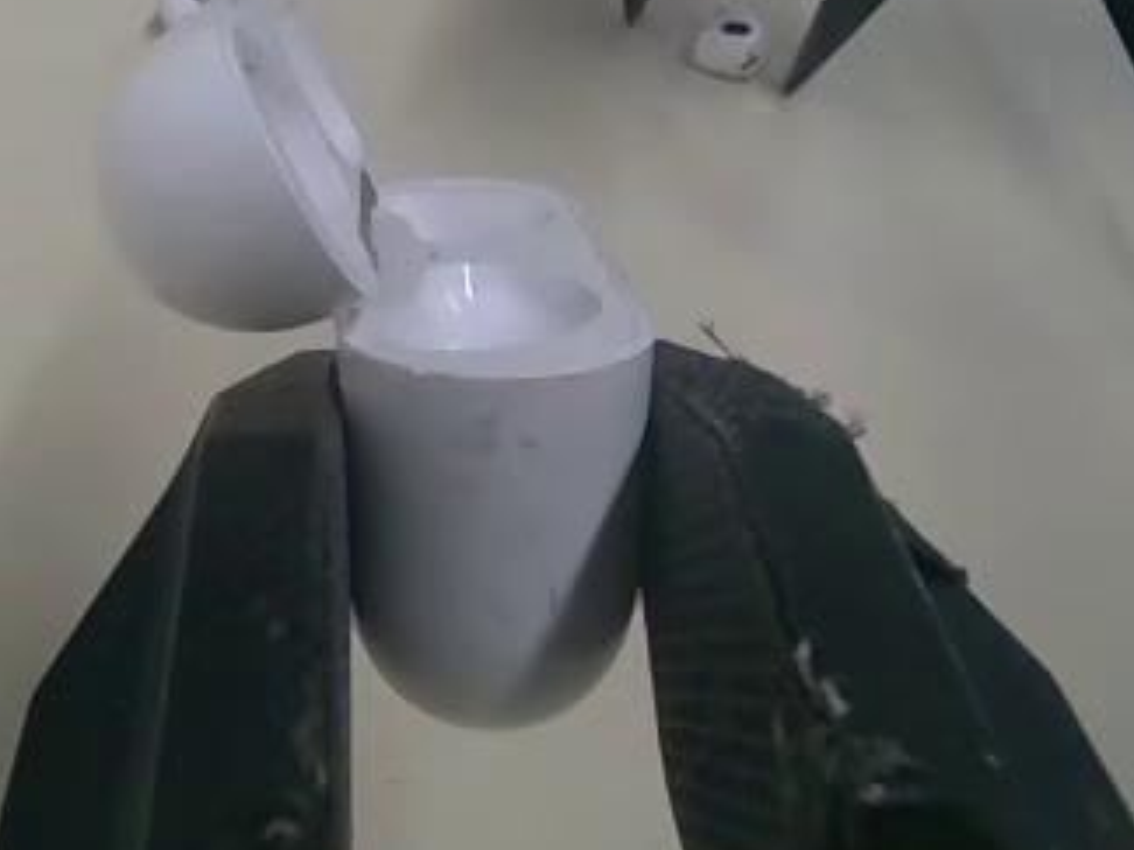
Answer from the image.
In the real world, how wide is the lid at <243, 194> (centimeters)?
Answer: 1.7 centimeters or so.
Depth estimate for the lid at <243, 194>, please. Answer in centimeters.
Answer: Its depth is about 8.4 centimeters.
